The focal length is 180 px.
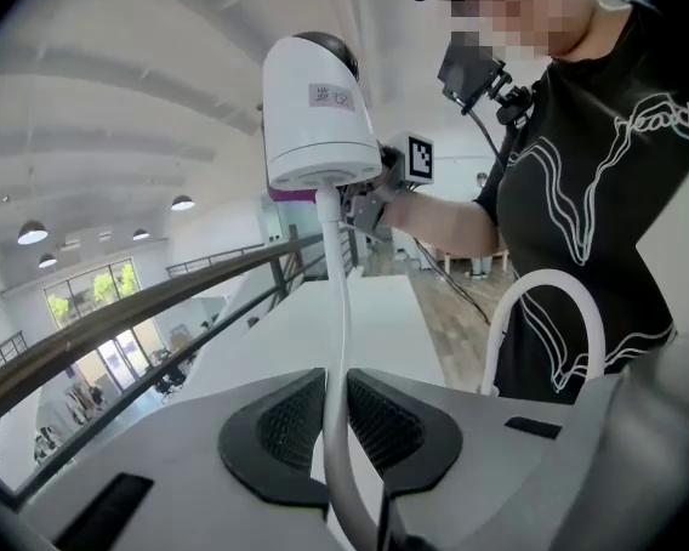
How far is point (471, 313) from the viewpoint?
1.889 metres

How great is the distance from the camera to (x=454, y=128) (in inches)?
115.43

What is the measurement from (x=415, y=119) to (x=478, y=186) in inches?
75.06

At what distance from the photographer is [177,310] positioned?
159.32 inches

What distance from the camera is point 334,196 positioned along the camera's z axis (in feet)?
0.372

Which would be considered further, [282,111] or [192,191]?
[192,191]

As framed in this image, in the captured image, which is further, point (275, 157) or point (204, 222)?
point (204, 222)

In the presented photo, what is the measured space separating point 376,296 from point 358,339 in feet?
0.986

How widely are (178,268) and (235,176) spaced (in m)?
4.434

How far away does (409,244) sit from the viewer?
526.0 centimetres

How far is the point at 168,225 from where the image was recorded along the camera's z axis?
4.942 meters

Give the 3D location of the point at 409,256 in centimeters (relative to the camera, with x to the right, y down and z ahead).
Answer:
(175.7, -51.1, 483.8)

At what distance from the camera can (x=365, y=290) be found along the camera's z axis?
2.889 feet

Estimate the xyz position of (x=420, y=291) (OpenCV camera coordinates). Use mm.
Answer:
(1159, 247, 2703)

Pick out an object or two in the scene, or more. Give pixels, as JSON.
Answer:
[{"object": "cable", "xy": [336, 370]}]

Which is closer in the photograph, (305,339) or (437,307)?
(305,339)

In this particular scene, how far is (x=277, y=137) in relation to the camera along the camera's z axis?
0.300 ft

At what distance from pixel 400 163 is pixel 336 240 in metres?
0.160
